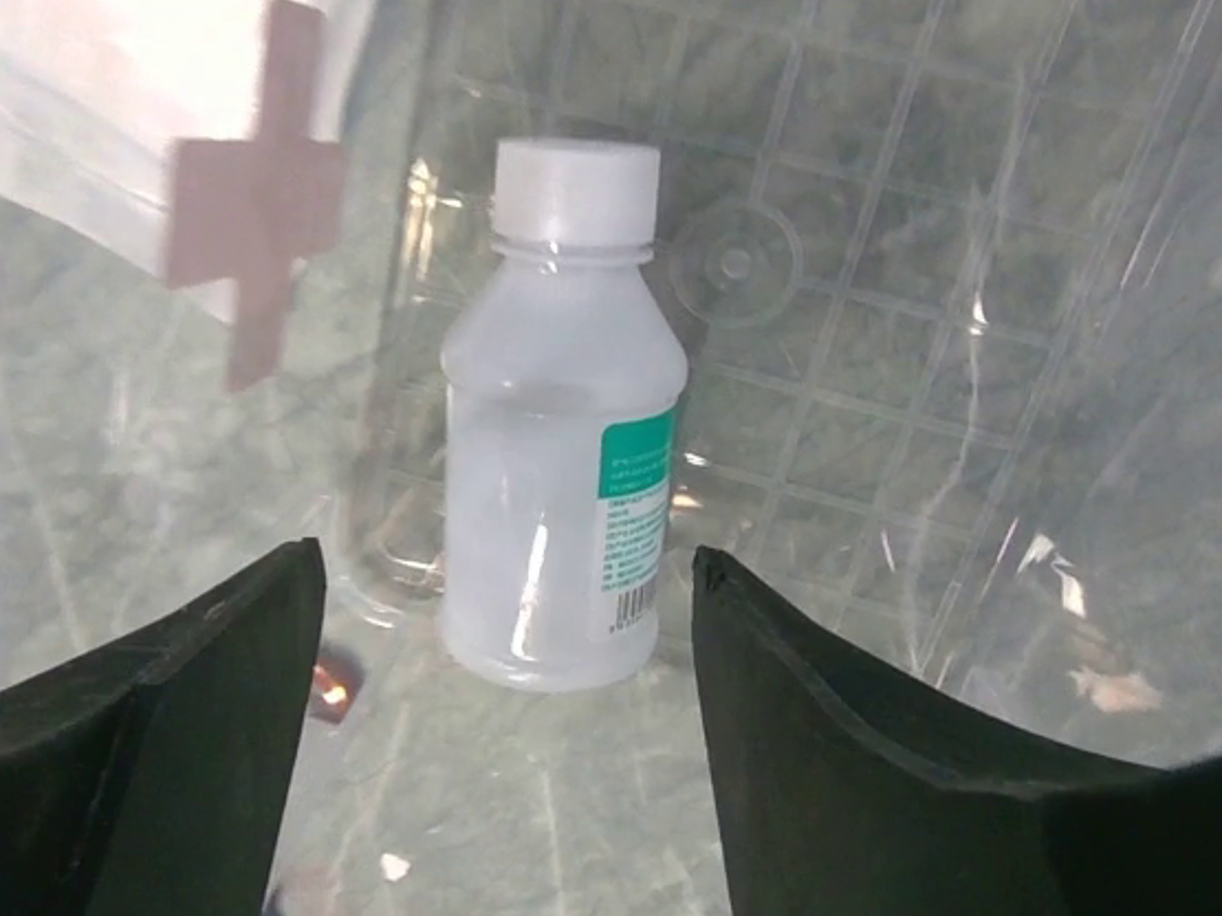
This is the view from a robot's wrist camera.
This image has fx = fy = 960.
the white bottle near <560, 474> camera range (cm): 16.0
the white bottle near <560, 474> longest visible dimension (cm): 9.6
the white bottle near <560, 474> aperture needed (cm): 4.0
